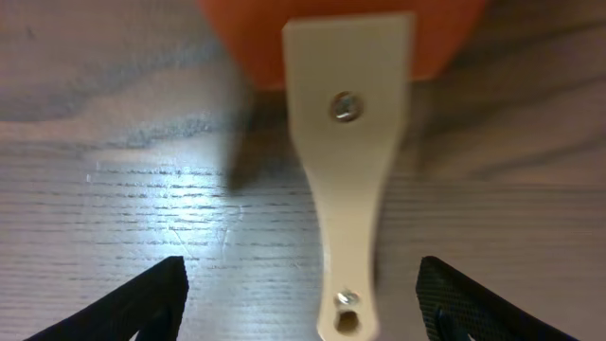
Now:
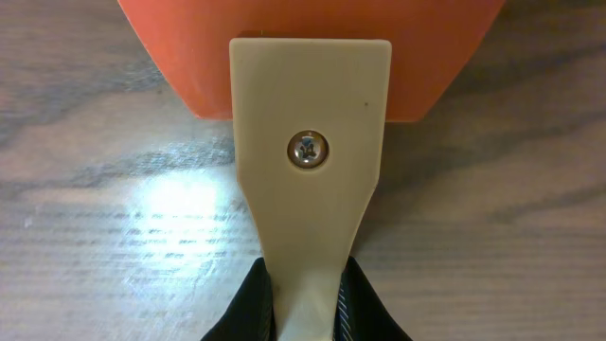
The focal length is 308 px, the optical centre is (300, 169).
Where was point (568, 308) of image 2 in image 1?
[538, 255]
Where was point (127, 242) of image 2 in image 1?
[168, 196]
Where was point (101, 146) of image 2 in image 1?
[151, 113]
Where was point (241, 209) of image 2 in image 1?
[264, 168]
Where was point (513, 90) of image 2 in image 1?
[489, 66]
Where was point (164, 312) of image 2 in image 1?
[197, 258]
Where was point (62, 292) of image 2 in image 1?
[112, 240]
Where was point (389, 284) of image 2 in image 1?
[387, 233]
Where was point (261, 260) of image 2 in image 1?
on the gripper
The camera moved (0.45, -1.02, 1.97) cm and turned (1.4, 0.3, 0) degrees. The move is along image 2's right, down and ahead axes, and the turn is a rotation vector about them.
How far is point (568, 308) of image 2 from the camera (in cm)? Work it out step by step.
Match in image 1: (538, 255)
Lens distortion: small
Without the rotation = (538, 255) rotated by (-1.4, -0.3, 0) degrees = (537, 263)
Disparity in y = 263 - 308 = -45 px
Pixels from centre = 263 - 169 = 94 px
Depth = (focal length * move down - pixels from centre * move ahead) / disparity = (308 * (-1.02) - 94 * 1.97) / (-45) = (-314.16 - 185.18) / (-45) = -499.34 / (-45) = 11.1 cm
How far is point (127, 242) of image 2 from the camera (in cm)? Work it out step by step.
Match in image 1: (168, 196)
Lens distortion: small
Without the rotation = (168, 196) rotated by (-1.4, -0.3, 0) degrees = (166, 204)
Disparity in x = 166 - 127 = 39 px
Pixels from centre = 166 - 300 = -134 px
Depth = (focal length * move right - pixels from centre * move ahead) / disparity = (308 * 0.45 - (-134) * 1.97) / 39 = (138.6 - (-263.98)) / 39 = 402.58 / 39 = 10.3 cm
